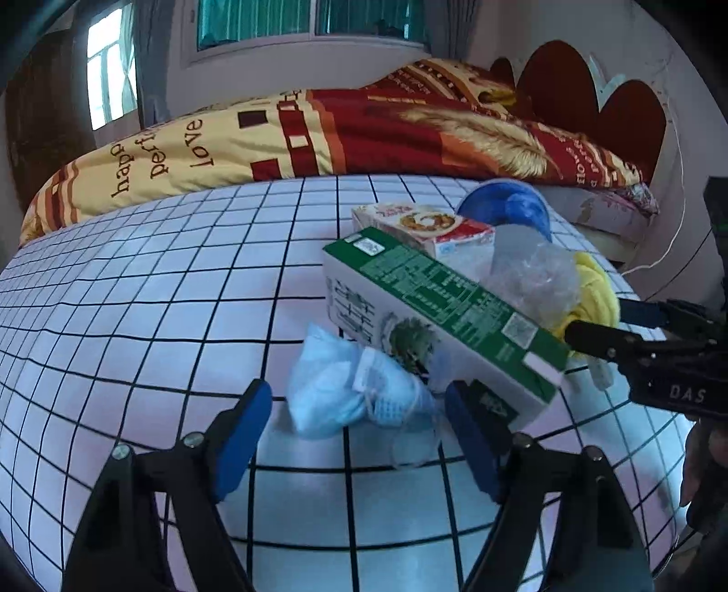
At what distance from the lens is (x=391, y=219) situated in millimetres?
177

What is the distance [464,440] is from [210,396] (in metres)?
0.13

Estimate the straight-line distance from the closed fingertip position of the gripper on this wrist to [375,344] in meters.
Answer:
0.03

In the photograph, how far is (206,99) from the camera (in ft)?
4.01

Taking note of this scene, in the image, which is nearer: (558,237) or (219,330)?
(219,330)

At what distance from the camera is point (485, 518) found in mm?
93

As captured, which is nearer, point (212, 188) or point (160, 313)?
point (160, 313)

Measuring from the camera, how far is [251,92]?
1268 millimetres

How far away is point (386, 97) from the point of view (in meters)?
0.61

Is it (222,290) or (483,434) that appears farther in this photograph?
(222,290)

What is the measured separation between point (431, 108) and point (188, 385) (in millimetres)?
559

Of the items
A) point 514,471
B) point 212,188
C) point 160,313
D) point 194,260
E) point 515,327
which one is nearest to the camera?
point 514,471

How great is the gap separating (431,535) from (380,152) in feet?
1.45

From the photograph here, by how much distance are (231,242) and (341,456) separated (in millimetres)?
215

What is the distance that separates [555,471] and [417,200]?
317 millimetres

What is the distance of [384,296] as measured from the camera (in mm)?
123

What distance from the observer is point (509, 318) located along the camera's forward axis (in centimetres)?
11.1

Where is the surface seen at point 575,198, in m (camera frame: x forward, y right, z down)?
(0.457, 0.509, -0.258)

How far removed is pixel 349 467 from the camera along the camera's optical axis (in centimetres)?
11.5

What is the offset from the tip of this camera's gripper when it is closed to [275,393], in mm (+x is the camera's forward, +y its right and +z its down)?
(11, -43, 10)

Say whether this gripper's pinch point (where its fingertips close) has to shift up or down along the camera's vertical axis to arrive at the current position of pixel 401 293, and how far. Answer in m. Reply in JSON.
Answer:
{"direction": "up", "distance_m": 0.042}

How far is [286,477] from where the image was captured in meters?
0.11

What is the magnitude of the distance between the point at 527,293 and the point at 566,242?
0.23m

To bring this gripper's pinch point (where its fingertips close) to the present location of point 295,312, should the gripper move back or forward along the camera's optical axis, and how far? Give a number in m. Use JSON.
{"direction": "forward", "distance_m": 0.053}

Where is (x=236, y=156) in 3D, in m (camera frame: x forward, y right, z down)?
(0.353, -0.184, -0.235)

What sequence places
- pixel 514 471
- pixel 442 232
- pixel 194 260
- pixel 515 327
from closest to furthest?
pixel 514 471, pixel 515 327, pixel 442 232, pixel 194 260

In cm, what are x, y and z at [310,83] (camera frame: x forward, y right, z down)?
(129.8, -28.2, -140.9)
